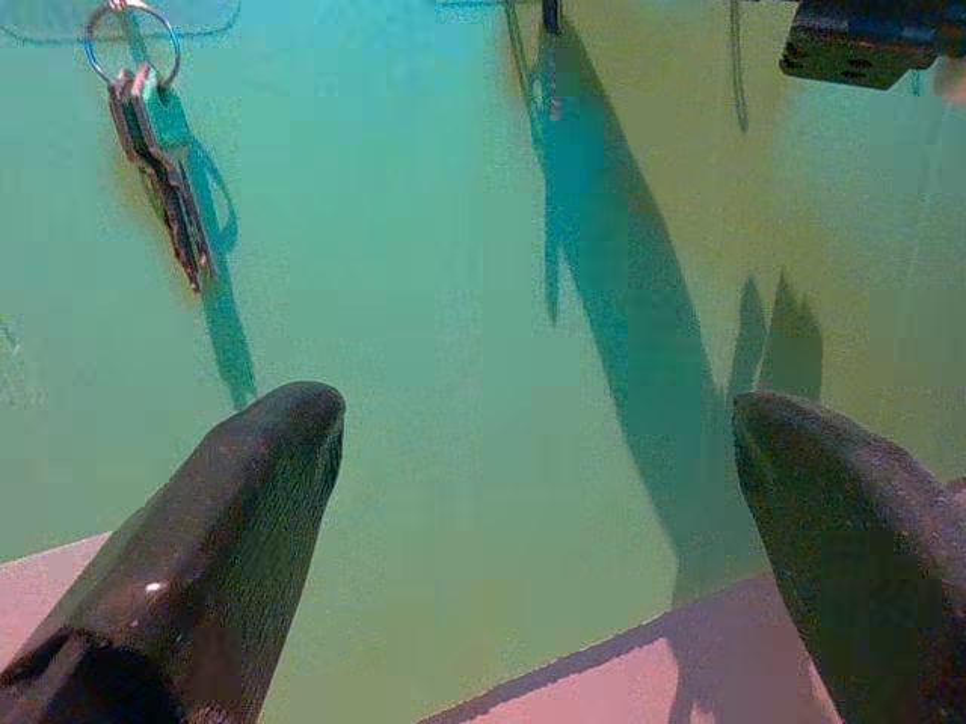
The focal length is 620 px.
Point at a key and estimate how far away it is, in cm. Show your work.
Location: (159, 109)
Opposite edges: (142, 64), (209, 256)
Size in the image = √((209 - 142)² + (256 - 64)²) = 203 px
Real size ≈ 4.9 cm
Depth = focal length · real size / size in the image = 620 · 4.9 / 203 = 15.0 cm
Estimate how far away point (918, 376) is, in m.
0.345
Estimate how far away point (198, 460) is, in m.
0.070
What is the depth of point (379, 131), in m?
0.189
